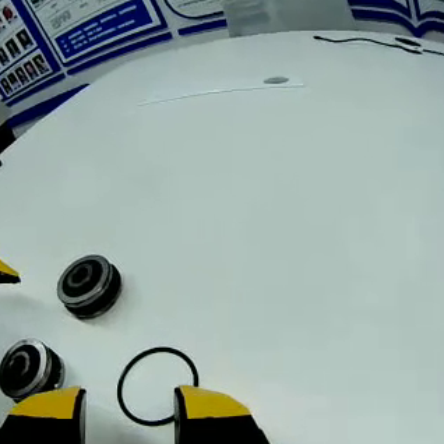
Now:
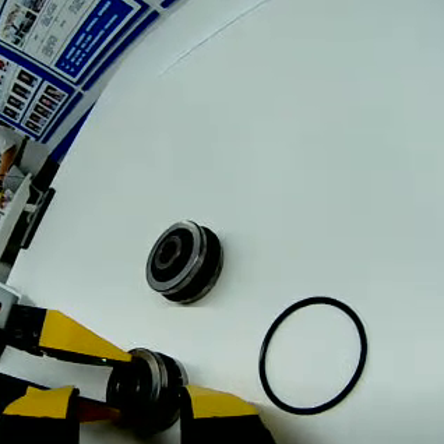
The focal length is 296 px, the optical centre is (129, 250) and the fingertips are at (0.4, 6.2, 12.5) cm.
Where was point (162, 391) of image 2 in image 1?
[45, 378]
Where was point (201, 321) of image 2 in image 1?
[87, 335]
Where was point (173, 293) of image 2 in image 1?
[73, 307]
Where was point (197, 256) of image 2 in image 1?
[100, 287]
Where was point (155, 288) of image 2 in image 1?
[61, 298]
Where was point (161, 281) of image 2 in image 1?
[67, 295]
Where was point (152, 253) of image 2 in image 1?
[67, 270]
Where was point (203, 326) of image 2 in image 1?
[87, 339]
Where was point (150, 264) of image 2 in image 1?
[63, 278]
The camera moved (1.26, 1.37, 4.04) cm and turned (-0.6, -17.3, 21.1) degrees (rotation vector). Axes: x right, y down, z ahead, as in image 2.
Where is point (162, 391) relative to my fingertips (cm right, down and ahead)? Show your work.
Same point in image 1: (45, 378)
Lens distortion: too large to triangulate
Estimated depth ≈ 11.6 cm
Right of the camera ≈ 1.4 cm
Down from the camera ≈ 6.0 cm
Offset = (right, down, depth) - fingertips = (1.4, 6.0, 11.6) - (0.4, 6.2, 12.5) = (1.0, -0.2, -0.9) cm
Would closing now pinch that exact spot? yes
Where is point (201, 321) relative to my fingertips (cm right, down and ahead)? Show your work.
Same point in image 1: (87, 335)
Lens distortion: small
Corrected for the turn = (87, 335) rotated by (0.6, 17.3, -21.1) degrees = (209, 326)
Parallax in x = 209 - 201 = 8 px, too small to triangulate
Estimated depth ≈ 13.9 cm
Right of the camera ≈ 3.5 cm
Down from the camera ≈ 3.5 cm
Offset = (right, down, depth) - fingertips = (3.5, 3.5, 13.9) - (0.4, 6.2, 12.5) = (3.1, -2.7, 1.4) cm
Would closing now pinch that exact spot? no
